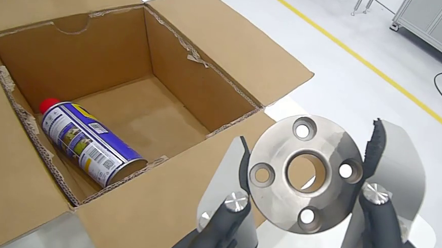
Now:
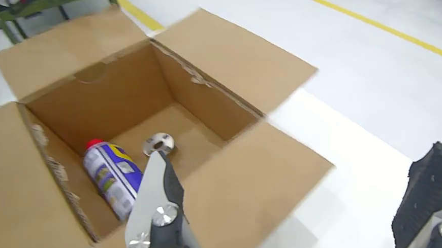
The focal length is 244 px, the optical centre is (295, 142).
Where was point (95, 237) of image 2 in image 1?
[73, 201]
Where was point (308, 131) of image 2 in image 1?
hidden
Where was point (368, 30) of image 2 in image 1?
[335, 48]
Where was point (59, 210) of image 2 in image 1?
[34, 165]
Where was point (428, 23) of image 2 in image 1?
[386, 55]
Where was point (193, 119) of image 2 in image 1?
[169, 97]
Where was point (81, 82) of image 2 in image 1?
[56, 31]
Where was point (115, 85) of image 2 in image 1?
[92, 43]
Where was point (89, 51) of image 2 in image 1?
[73, 0]
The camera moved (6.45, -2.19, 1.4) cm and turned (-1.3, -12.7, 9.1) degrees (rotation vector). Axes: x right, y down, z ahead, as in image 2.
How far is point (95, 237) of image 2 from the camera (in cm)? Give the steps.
Match in image 1: (73, 201)
Lens distortion: too large to triangulate
Estimated depth ≈ 23.7 cm
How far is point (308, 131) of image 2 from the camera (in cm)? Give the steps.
Match in image 1: hidden, so can't triangulate
Estimated depth ≈ 52.3 cm
